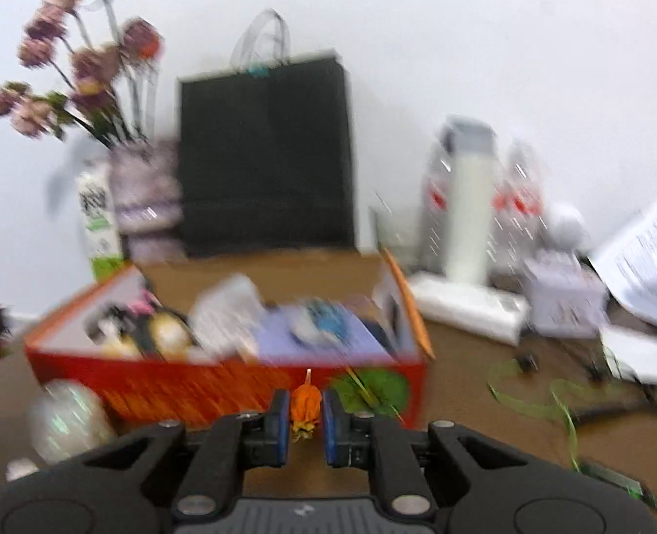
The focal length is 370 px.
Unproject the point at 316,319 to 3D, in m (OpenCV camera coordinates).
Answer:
(-0.010, 0.044, 0.305)

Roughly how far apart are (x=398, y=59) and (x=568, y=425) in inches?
21.47

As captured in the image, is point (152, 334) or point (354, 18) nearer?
point (152, 334)

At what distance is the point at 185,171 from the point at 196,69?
217 millimetres

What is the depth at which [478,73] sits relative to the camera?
497mm

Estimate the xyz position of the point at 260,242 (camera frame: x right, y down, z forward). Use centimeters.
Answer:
(-9.8, -3.6, 52.5)

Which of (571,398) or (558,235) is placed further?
(558,235)

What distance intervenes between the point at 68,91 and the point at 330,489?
2.907ft

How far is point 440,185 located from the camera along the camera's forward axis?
519mm

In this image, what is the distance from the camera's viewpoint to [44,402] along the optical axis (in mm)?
183

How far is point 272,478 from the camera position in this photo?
207 millimetres

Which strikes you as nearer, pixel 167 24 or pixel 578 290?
pixel 578 290

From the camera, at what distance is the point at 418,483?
59mm

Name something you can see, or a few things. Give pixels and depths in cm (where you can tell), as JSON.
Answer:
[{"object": "green cable", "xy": [565, 409]}, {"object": "white flask", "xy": [467, 208], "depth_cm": 42.9}, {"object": "small orange dried flower", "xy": [305, 407]}]

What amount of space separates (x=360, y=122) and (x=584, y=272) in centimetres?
39.8

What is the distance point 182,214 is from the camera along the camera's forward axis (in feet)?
1.74

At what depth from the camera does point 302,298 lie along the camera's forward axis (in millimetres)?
453

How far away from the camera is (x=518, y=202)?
50.3cm
